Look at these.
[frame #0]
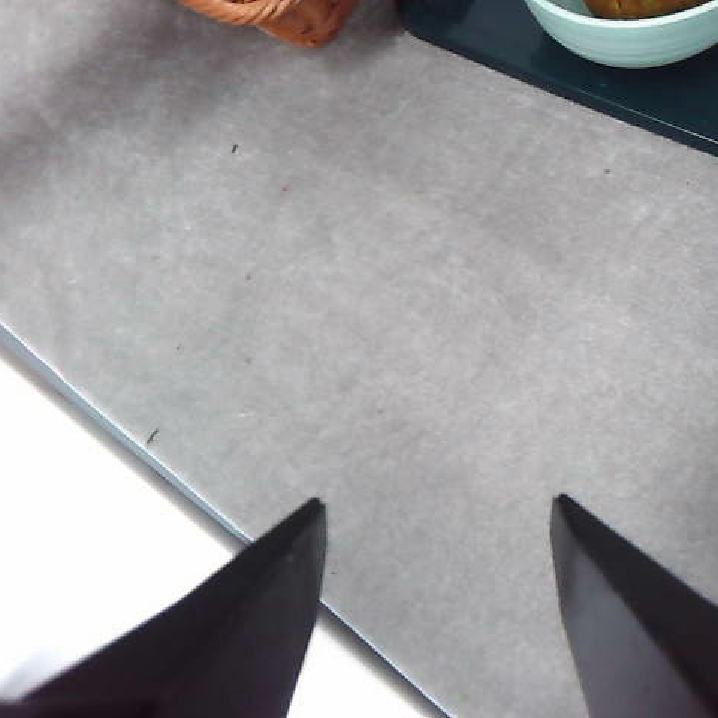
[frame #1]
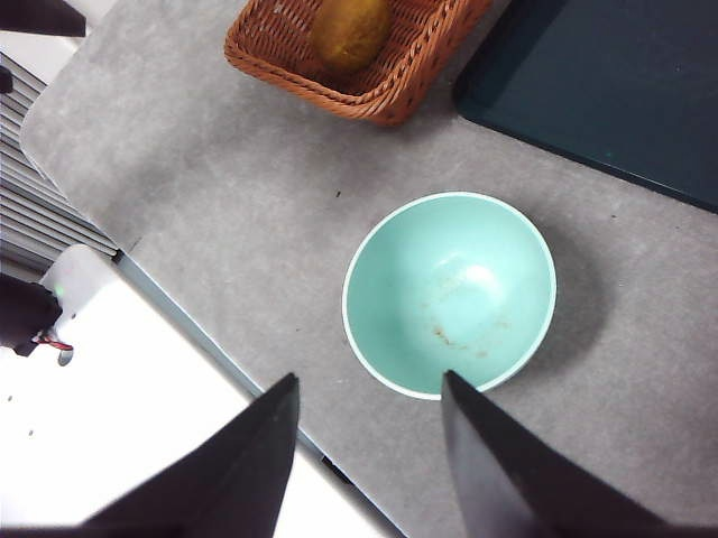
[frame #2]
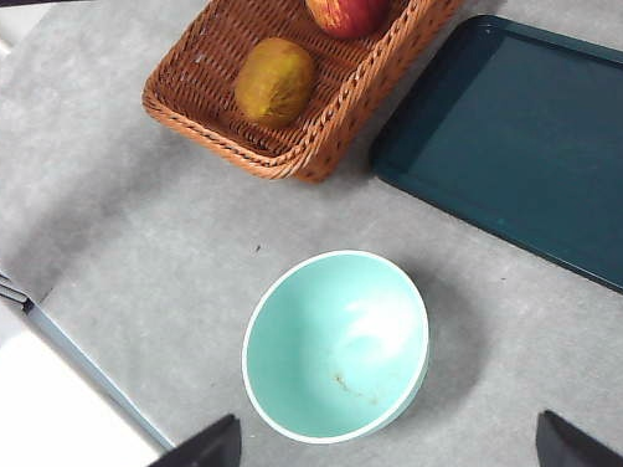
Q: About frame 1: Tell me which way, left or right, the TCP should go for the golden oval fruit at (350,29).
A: Left
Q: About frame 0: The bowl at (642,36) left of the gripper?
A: No
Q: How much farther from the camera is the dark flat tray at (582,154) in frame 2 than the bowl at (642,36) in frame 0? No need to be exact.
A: 128mm
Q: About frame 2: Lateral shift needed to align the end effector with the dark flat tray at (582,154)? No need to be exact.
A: Right 133mm
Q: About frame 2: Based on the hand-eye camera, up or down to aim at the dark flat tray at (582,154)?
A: Up
